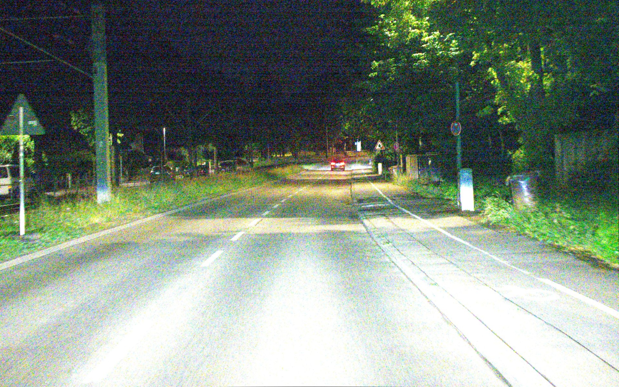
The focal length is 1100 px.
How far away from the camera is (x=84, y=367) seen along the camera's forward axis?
26.8 feet

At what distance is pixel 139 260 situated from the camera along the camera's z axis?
17612 millimetres

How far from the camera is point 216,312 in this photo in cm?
1127

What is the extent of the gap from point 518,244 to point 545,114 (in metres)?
9.99

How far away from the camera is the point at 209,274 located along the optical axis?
601 inches

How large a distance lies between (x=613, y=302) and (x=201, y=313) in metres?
4.11

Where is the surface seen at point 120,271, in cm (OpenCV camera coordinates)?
(-266, 115, 1569)

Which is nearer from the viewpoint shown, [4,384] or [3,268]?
[4,384]

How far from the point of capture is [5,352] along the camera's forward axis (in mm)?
9038

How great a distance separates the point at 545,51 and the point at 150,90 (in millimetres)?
53182

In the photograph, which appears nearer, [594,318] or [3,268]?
[594,318]

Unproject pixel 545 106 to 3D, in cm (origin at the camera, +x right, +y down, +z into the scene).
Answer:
(596, -206, 2759)

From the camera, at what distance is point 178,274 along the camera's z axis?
15.2 meters

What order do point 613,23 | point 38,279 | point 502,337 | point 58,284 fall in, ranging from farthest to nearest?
point 613,23
point 38,279
point 58,284
point 502,337

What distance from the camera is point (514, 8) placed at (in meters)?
23.4

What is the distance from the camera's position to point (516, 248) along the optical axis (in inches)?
699

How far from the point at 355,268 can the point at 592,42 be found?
12.4 meters

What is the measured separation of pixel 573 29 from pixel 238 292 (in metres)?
12.8

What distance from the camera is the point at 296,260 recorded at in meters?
17.4

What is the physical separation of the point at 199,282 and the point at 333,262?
11.2 feet

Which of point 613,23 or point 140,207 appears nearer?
point 613,23

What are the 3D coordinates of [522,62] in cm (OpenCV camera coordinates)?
(530, -312, 2729)

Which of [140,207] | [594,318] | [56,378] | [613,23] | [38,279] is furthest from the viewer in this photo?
[140,207]
